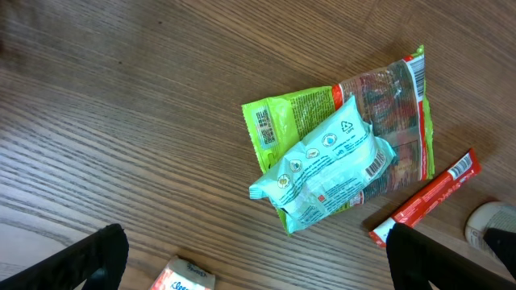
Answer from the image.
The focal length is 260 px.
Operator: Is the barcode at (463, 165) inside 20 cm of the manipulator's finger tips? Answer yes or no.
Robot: no
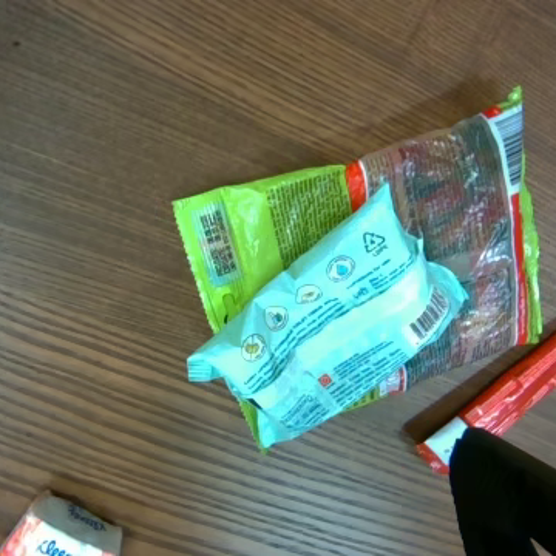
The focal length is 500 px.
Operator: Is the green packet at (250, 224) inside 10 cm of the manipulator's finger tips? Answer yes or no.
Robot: no
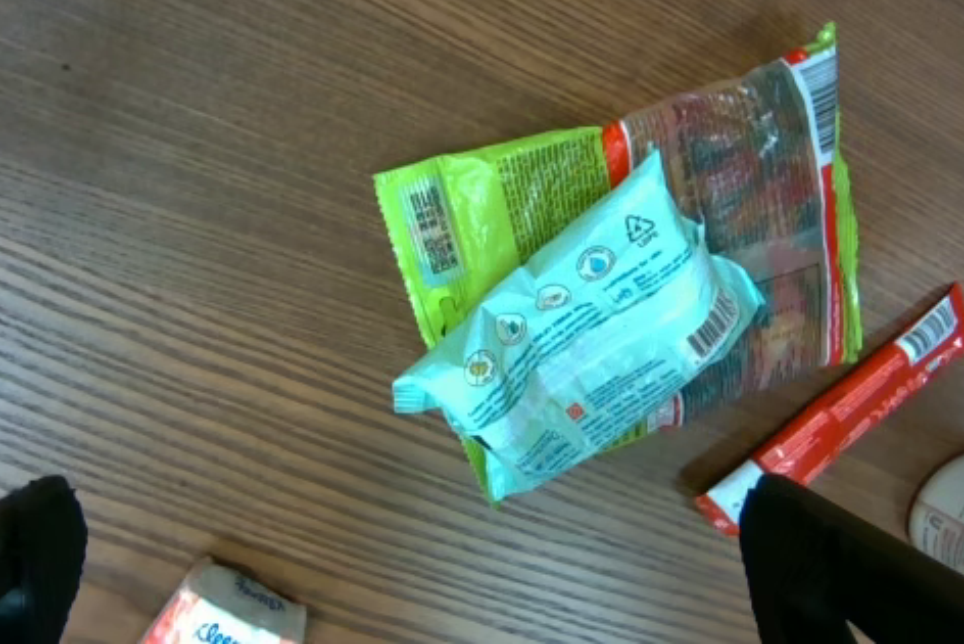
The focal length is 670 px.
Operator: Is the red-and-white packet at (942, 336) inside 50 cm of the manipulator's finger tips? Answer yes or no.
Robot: yes
